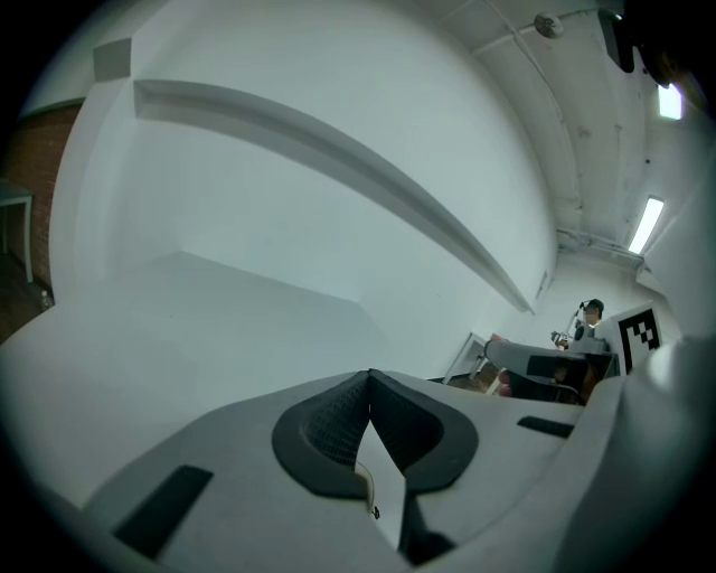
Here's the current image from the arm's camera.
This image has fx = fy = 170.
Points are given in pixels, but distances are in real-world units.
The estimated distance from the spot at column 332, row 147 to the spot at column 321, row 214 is 35.5 centimeters.
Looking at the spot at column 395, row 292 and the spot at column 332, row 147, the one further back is the spot at column 395, row 292.
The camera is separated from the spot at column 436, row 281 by 129.0 centimeters.
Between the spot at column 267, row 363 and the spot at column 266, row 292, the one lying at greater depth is the spot at column 266, row 292.
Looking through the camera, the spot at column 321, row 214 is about 80.9 centimeters away.
